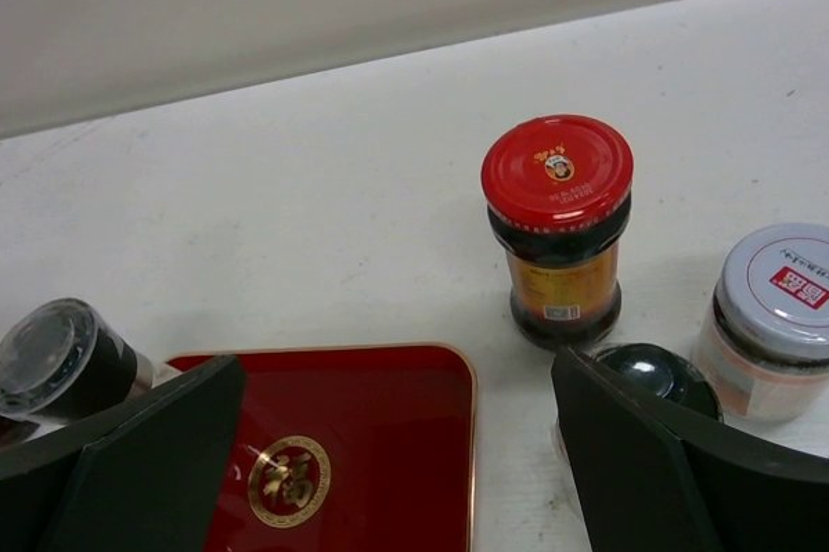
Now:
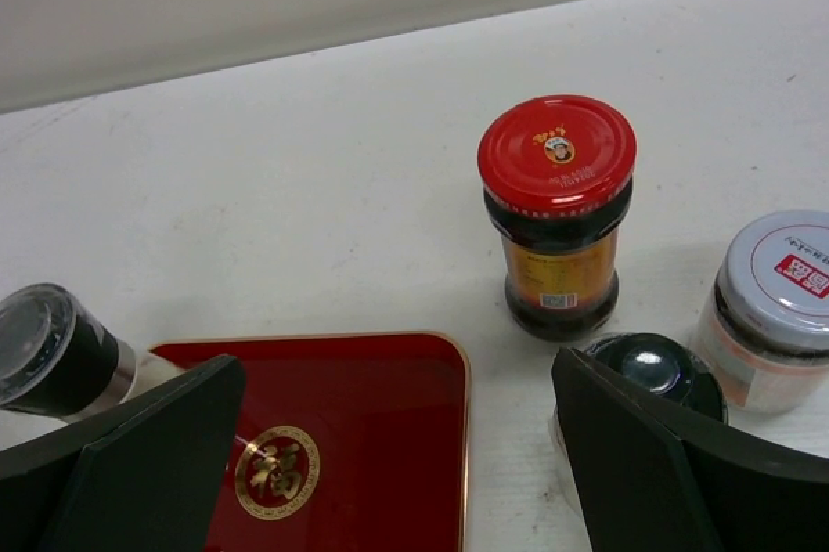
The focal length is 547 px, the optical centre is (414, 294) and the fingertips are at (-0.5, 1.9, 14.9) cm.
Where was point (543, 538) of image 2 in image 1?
[549, 546]
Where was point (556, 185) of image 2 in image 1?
[556, 201]
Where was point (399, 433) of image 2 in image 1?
[408, 443]
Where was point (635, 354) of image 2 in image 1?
[631, 363]
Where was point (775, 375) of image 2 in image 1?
[774, 384]
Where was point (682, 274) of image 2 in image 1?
[685, 286]
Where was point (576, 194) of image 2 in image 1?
[576, 210]
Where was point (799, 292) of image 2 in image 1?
[794, 303]
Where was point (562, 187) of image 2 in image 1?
[562, 203]
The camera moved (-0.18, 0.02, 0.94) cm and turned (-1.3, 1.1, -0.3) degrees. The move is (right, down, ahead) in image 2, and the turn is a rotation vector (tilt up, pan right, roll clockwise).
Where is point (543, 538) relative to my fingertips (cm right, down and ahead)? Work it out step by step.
Same point in image 1: (549, 546)
Lens distortion: small
With the camera's turn undone = (549, 546) rotated by (1.3, -1.1, 0.3) degrees = (535, 531)
Parallax in x = 535 - 543 = -8 px, too small to triangulate
Depth ≈ 27.6 cm
Right of the camera ≈ 6.5 cm
Down from the camera ≈ 12.5 cm
Offset = (right, down, depth) - fingertips = (6.5, 12.5, 27.6) - (-0.5, 1.9, 14.9) = (7.0, 10.6, 12.7) cm
Is that point where the fingertips would close? no
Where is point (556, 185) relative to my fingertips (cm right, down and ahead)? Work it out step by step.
Same point in image 1: (556, 201)
Lens distortion: small
With the camera's turn undone = (556, 201) rotated by (1.3, -1.1, 0.3) degrees = (546, 189)
Parallax in x = 546 - 556 = -10 px
Pixels from centre = 546 - 414 = 132 px
Depth = (focal length · move right - pixels from centre · move ahead) / parallax = (547 · (-0.18) - 132 · 0.94) / (-10) = (-98.46 - 124.08) / (-10) = -222.54 / (-10) = 22.3 cm
Right of the camera = (x - centre x) · depth / focal length = (556 - 414) · 22.3 / 547 = 5.8 cm
Down from the camera = (y - centre y) · depth / focal length = (185 - 294) · 22.3 / 547 = -4.4 cm
Offset = (right, down, depth) - fingertips = (5.8, -4.4, 22.3) - (-0.5, 1.9, 14.9) = (6.3, -6.3, 7.4) cm
Is that point where the fingertips would close? no
